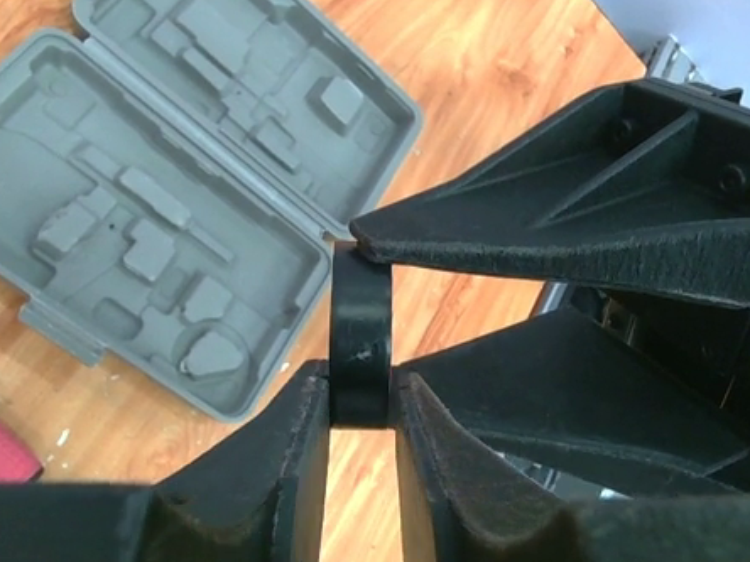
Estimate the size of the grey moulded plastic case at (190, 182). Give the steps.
Real span ≈ 20.1 cm
Opposite edges: (33, 36), (316, 300)
Apparent span = √((316 - 33)² + (300 - 36)²) = 387 px
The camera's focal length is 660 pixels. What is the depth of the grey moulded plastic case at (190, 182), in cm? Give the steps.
Depth = focal length × real span / apparent span = 660 × 20.1 / 387 = 34.3 cm
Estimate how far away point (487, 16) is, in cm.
54.5
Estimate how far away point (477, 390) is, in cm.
16.3
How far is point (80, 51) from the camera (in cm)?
33.9
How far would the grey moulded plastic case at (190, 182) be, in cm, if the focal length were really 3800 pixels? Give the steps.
Depth = focal length × real span / apparent span = 3800 × 20.1 / 387 = 197.4 cm
